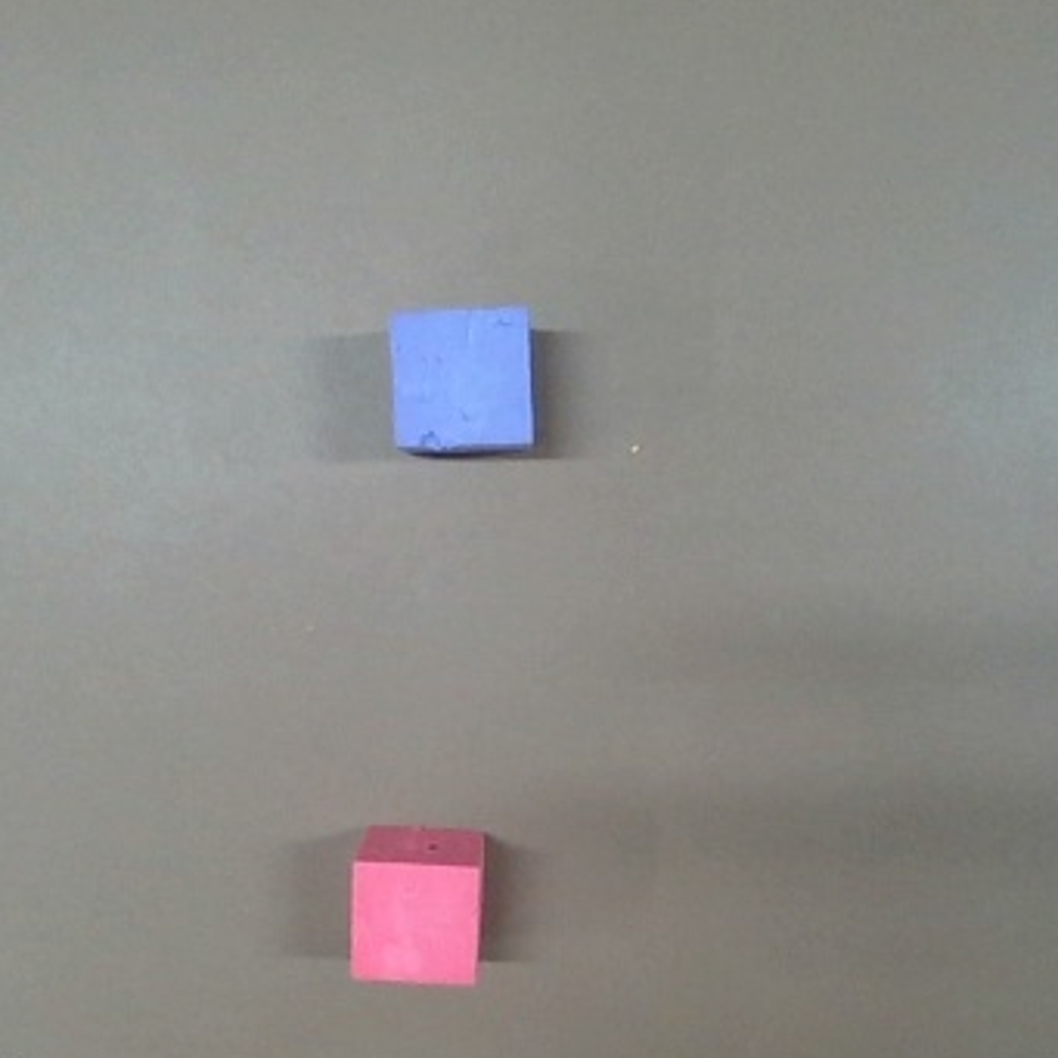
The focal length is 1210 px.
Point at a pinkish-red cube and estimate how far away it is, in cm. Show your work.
Position in the image: (420, 876)
Edges: (411, 982), (422, 831)
Apparent size = √((422 − 411)² + (982 − 831)²) = 151 px
True size ≈ 7.4 cm
Depth = focal length × true size / apparent size = 1210 × 7.4 / 151 = 59.3 cm
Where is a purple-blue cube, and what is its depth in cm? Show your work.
Position in the image: (460, 364)
Edges: (459, 312), (464, 454)
Apparent size = √((464 − 459)² + (454 − 312)²) = 142 px
True size ≈ 6.1 cm
Depth = focal length × true size / apparent size = 1210 × 6.1 / 142 = 52.0 cm
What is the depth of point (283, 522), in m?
0.595
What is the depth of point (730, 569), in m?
0.592
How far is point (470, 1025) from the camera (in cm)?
63.4
